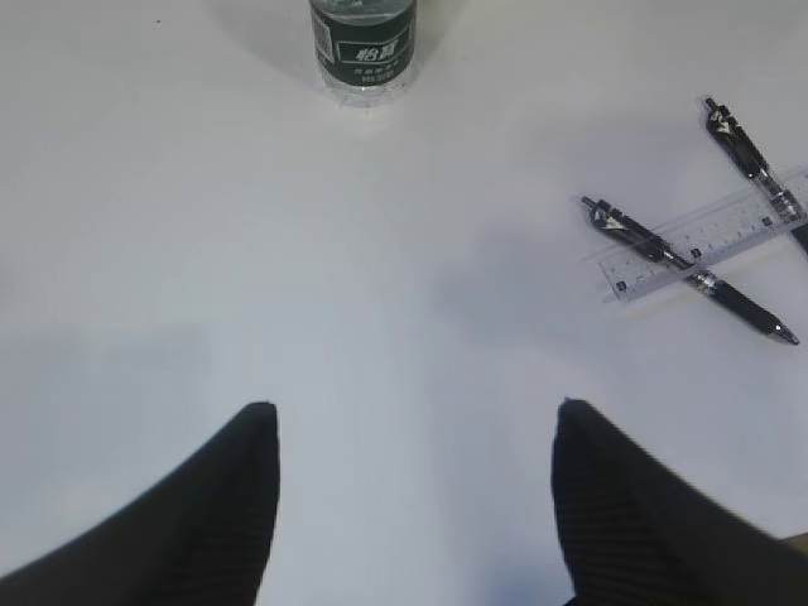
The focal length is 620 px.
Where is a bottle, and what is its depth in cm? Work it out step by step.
Pixel: (364, 44)
Edge pixels: (314, 53), (413, 53)
Span in pixels = 413 - 314 = 99 px
Real span ≈ 5.7 cm
Distance = focal length × real span / span in pixels = 620 × 5.7 / 99 = 35.7 cm
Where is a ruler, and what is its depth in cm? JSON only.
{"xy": [720, 234], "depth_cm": 38.3}
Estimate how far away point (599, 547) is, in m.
0.097
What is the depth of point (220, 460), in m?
0.094
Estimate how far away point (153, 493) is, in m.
0.085
